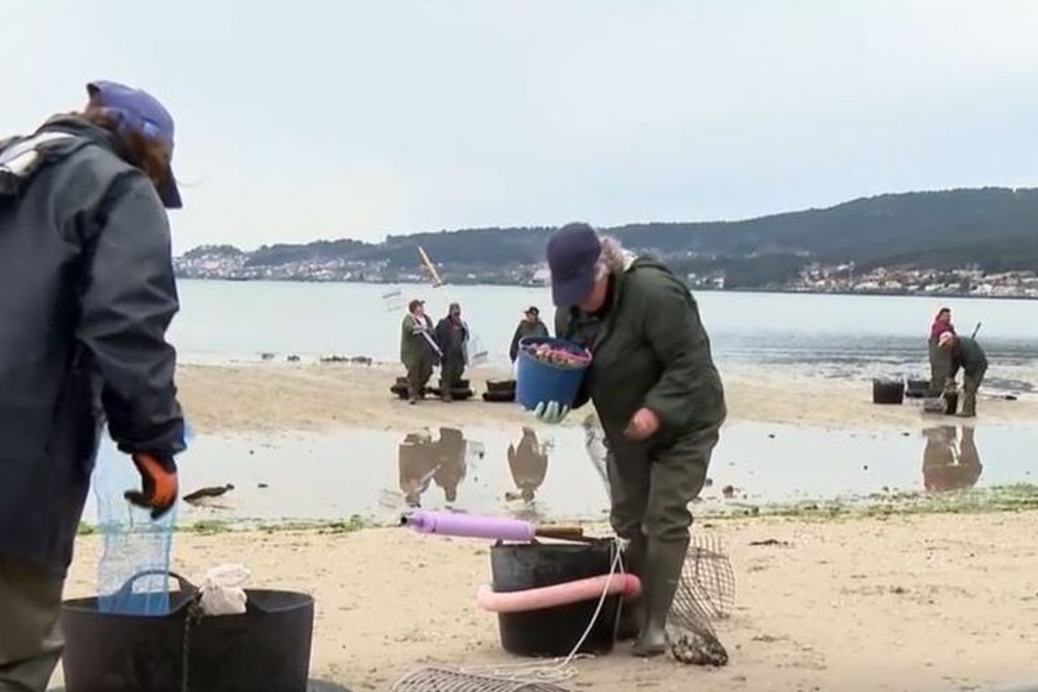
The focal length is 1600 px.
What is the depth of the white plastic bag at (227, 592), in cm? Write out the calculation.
Edges: (223, 564), (223, 615)
Physical size: about 15.5 cm
Apparent size = 615 - 564 = 51 px
Distance from the camera = focal length * physical size / apparent size = 1600 * 15.5 / 51 = 486.3 cm
